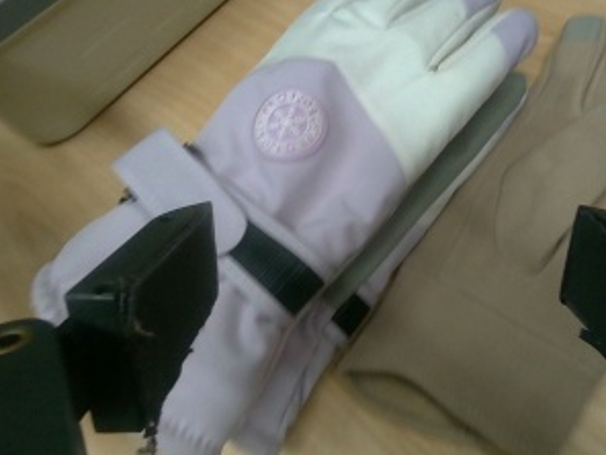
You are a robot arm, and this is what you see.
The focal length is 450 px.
Q1. Is the glove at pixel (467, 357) the wrong answer to 'which is more to the right in this image, the glove or the round badge?'
A. no
B. yes
A1. A

Q2. Would the glove have to shift left in the image to move horizontally toward the round badge?
A. no
B. yes
A2. B

